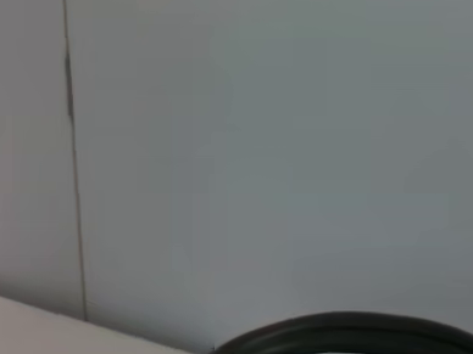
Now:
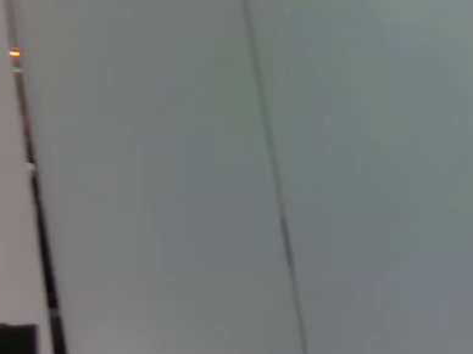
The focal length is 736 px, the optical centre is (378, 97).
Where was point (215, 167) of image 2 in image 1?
out of view
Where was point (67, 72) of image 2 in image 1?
out of view
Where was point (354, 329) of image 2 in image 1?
[136, 199]
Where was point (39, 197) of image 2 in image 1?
out of view
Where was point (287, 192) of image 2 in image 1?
[67, 18]
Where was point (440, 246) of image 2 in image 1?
[254, 119]
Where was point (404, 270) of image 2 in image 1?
[205, 140]
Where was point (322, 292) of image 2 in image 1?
[101, 150]
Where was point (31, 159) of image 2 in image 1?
out of view
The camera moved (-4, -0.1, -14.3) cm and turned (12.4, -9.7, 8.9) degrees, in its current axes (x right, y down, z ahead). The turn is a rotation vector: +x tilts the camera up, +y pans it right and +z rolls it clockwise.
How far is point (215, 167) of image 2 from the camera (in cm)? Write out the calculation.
Match in image 1: out of view, so can't triangulate
Depth ≈ 76.7 cm
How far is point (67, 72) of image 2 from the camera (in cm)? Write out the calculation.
Match in image 1: out of view, so can't triangulate
Depth ≈ 90.7 cm
